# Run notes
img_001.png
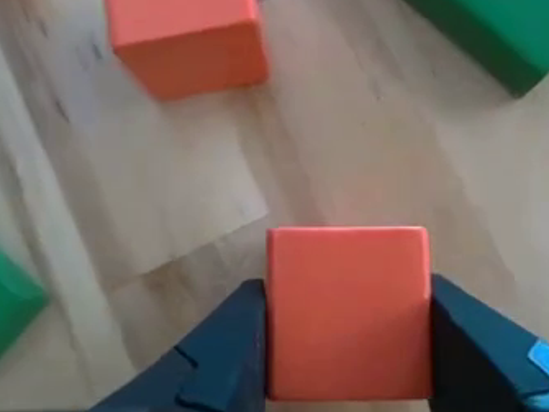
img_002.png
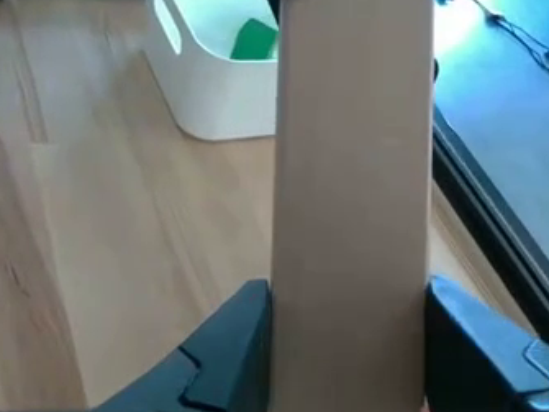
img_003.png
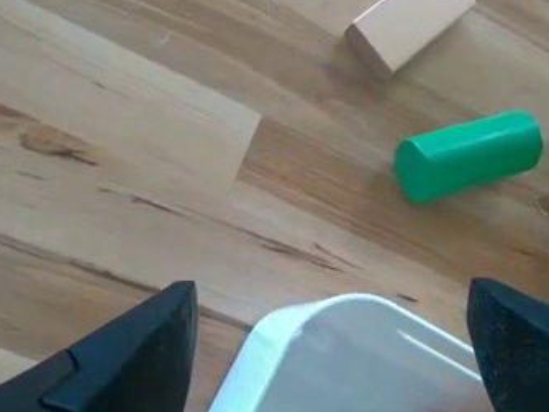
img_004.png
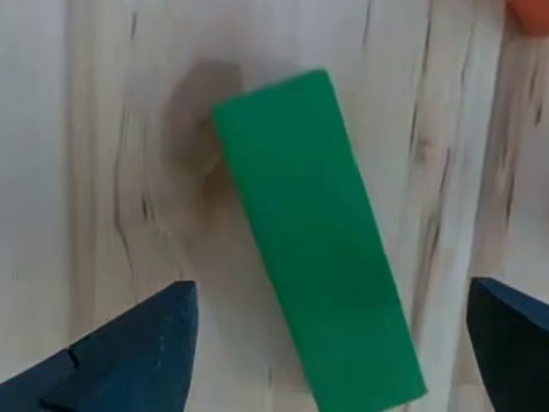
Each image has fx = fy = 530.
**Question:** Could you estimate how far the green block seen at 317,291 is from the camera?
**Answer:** 115 mm

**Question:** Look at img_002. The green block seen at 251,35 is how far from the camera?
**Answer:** 468 mm

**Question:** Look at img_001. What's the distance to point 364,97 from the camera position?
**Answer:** 133 mm

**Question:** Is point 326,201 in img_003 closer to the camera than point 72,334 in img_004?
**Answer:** no

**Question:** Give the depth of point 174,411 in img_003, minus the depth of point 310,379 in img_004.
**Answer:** -27 mm

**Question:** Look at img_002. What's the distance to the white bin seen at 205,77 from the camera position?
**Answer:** 361 mm

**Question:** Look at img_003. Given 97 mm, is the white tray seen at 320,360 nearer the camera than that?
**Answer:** no

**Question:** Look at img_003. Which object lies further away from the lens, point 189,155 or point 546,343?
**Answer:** point 189,155

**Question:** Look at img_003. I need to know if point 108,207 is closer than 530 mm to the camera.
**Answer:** yes

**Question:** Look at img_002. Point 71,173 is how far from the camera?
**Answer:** 349 mm

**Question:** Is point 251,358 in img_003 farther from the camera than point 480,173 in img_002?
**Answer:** no

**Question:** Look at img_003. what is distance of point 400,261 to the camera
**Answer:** 255 mm

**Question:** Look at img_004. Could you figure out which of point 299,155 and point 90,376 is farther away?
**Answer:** point 299,155

